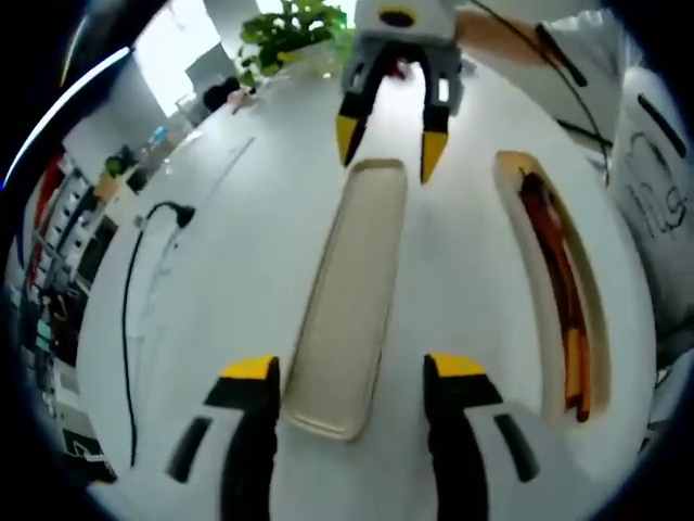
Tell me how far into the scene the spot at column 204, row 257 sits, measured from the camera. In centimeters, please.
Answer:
21.5 cm
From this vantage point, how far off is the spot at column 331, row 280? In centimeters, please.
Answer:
16.4 cm
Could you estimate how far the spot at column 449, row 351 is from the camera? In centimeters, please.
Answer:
12.0 cm
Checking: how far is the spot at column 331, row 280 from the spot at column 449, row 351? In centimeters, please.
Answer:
9.5 cm
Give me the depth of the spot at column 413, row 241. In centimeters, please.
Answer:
16.6 cm
